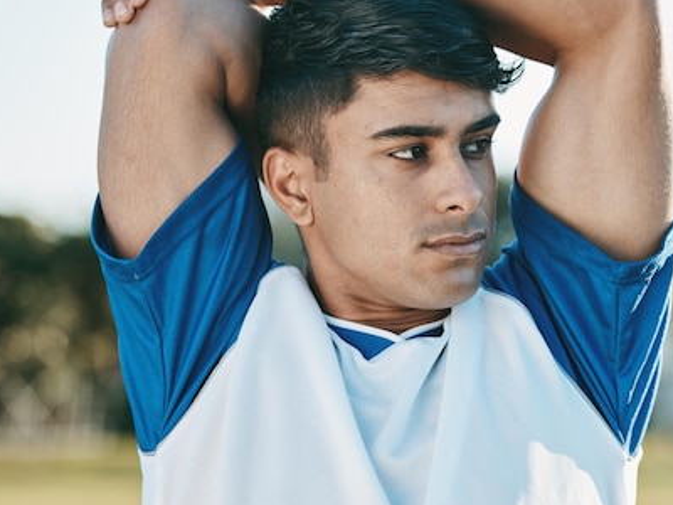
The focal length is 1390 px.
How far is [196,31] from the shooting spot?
177 cm

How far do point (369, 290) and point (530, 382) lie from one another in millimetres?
254

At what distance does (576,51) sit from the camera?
1.78 m

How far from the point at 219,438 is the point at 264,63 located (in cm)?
53

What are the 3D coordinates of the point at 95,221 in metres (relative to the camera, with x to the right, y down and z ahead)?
(-0.31, -0.04, 1.81)

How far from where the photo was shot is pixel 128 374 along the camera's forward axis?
1.79m

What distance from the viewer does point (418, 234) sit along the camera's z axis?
1709 millimetres

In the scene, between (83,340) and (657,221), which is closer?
(657,221)

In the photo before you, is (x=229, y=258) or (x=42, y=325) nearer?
(x=229, y=258)

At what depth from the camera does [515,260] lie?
1.91 meters

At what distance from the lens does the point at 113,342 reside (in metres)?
27.2

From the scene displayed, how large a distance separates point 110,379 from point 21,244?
3057 millimetres

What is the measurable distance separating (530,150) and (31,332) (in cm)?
2529

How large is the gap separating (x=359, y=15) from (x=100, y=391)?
25.4m

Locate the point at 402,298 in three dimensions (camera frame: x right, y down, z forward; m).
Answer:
(0.08, 0.06, 1.75)

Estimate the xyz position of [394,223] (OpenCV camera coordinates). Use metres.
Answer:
(0.07, -0.04, 1.72)

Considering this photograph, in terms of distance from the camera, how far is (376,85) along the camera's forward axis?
5.64 ft

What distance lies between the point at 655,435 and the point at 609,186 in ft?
103

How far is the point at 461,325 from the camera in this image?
1.75m

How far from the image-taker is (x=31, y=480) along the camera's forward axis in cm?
1753
